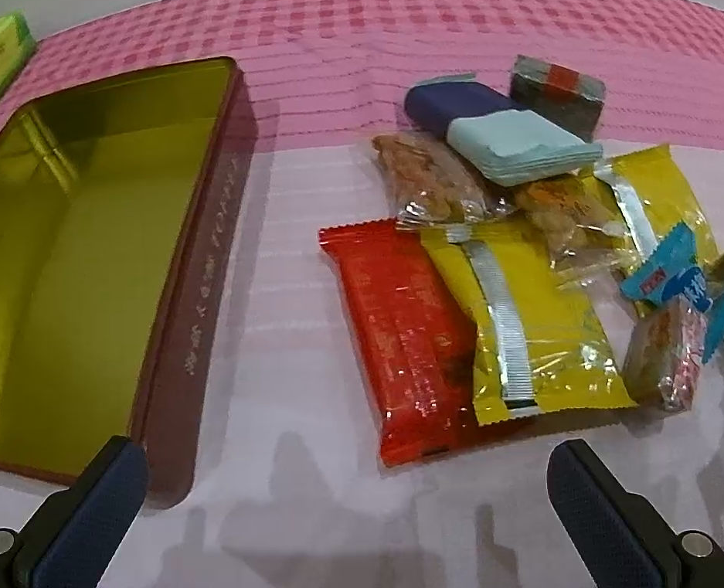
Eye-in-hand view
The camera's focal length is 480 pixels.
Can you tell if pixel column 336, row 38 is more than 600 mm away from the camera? no
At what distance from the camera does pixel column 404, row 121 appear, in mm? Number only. 273
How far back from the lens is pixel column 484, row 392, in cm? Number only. 15.5
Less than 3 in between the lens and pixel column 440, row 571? no
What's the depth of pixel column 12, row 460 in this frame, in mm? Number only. 177
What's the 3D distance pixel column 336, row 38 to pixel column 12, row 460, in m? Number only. 0.357
